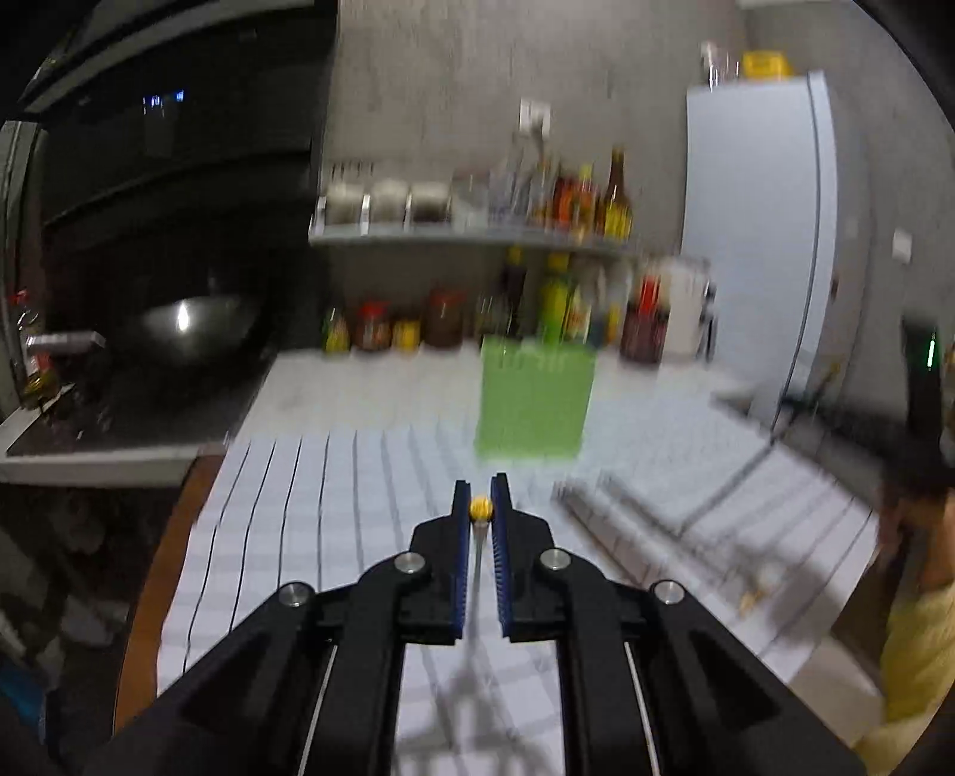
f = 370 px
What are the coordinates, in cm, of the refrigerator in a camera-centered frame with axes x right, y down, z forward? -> (75.5, -56.9, 71.6)
